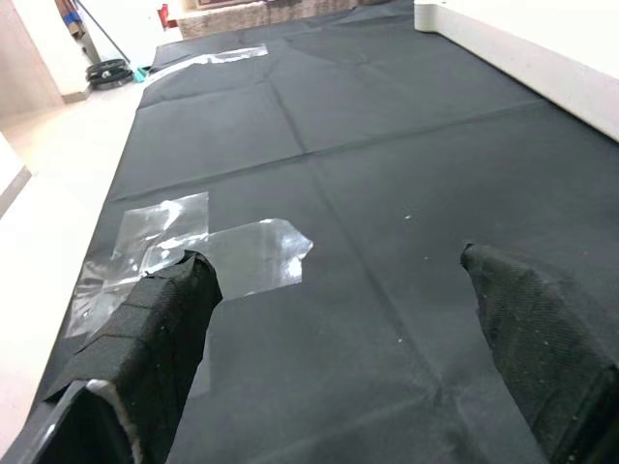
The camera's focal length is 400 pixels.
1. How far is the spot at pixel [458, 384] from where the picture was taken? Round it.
15 cm from the camera.
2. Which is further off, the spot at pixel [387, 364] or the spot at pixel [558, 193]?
The spot at pixel [558, 193], I'd say.
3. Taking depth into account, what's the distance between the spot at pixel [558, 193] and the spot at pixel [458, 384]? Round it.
Around 15 cm.
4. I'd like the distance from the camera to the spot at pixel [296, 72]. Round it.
49 cm.
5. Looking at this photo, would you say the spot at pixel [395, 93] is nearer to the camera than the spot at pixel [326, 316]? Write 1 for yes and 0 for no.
0
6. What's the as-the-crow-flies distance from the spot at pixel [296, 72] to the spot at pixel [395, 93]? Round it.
Looks like 15 cm.
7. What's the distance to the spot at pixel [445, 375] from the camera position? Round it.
Somewhere near 16 cm.
